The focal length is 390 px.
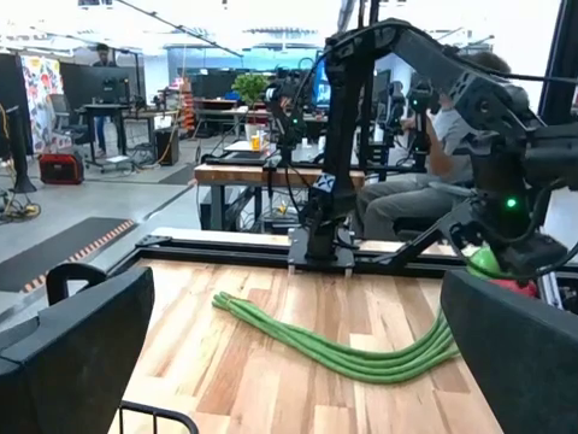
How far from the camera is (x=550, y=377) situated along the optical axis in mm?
73

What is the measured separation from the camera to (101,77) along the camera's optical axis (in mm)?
4832

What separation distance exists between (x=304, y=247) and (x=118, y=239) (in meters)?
2.756

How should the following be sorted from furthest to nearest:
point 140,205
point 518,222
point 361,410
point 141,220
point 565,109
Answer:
point 140,205
point 141,220
point 565,109
point 518,222
point 361,410

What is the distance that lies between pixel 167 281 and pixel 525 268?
54.7 centimetres

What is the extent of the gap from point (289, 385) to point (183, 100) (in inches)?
200.78

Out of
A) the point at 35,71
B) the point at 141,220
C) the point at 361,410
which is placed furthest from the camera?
the point at 35,71

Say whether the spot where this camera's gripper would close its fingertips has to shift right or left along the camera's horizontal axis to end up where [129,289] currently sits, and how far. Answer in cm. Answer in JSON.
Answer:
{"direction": "left", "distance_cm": 4.2}

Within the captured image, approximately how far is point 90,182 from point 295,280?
15.969ft

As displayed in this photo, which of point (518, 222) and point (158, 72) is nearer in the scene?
point (518, 222)

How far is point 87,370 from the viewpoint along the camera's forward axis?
2.84 inches

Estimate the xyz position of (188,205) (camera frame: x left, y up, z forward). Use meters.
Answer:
(1.041, 0.119, 3.984)

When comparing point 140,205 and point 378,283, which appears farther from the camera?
point 140,205

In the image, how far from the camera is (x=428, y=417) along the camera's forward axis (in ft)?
1.346

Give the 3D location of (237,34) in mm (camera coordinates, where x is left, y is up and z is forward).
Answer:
(647, 2289, 4866)

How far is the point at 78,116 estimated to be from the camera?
4.942 metres

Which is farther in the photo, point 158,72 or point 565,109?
point 158,72

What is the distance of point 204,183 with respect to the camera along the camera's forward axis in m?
1.744

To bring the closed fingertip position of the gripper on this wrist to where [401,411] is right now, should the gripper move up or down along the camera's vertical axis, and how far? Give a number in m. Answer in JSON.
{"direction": "down", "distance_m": 0.187}

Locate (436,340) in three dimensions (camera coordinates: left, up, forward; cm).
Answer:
(-19.7, -16.5, 52.9)

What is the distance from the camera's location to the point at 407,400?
1.420ft

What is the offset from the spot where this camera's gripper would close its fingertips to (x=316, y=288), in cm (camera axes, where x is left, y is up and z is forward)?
(-4.1, -10.4, 56.6)

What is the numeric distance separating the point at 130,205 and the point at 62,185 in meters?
1.425

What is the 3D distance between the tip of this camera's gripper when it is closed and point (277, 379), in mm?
388

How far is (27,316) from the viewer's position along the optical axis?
206.1cm

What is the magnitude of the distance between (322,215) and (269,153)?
4.383 feet

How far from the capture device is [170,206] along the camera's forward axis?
392.6 cm
